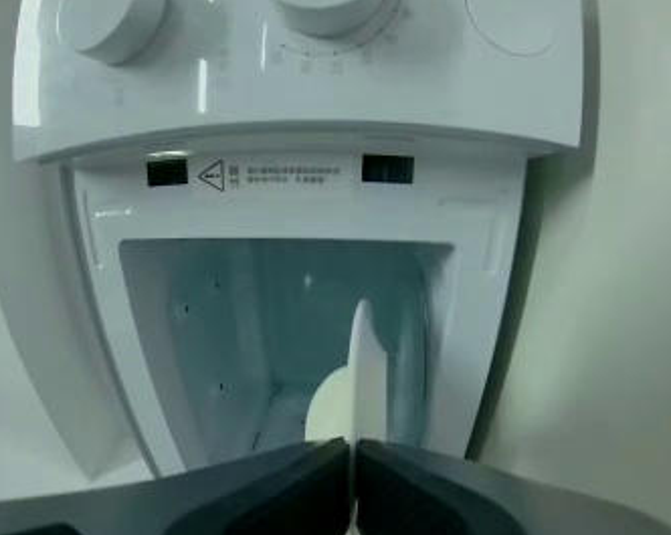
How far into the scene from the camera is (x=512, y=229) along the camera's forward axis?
13.1cm

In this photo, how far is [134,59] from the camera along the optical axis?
8.9 cm

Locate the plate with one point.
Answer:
(362,372)

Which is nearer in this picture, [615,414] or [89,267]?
[615,414]

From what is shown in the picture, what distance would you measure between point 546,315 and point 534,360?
2.6 centimetres

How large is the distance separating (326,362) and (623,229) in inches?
16.84

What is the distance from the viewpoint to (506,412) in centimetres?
15.7

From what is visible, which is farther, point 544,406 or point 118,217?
point 118,217

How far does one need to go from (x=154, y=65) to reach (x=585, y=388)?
206 mm

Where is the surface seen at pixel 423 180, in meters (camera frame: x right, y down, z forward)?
(0.038, -0.039, 0.129)

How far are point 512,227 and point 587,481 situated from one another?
11.8 cm

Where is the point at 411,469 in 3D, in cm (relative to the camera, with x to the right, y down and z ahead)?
(2.2, 6.0, 7.6)

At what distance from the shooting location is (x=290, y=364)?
0.465 m

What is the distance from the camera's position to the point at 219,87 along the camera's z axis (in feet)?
0.304

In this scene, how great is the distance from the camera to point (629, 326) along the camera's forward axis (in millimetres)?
78

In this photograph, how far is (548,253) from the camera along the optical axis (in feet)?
0.437

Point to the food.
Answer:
(328, 406)

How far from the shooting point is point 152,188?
0.449 ft

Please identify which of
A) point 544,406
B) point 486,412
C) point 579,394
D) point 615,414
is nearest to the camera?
point 615,414
